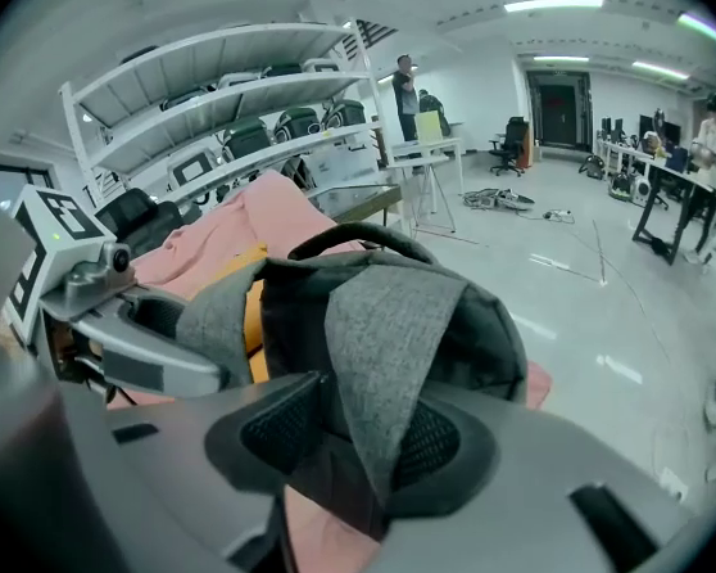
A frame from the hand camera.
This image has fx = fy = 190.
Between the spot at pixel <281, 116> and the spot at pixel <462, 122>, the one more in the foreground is the spot at pixel <281, 116>.
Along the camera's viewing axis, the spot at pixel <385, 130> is 1.344 meters out.
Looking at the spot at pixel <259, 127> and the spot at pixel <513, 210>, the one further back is the spot at pixel <513, 210>.
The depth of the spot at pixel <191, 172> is 0.860 meters.
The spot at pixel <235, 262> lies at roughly 0.368 meters from the camera.
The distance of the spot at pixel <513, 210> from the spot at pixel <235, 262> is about 2.594 meters.
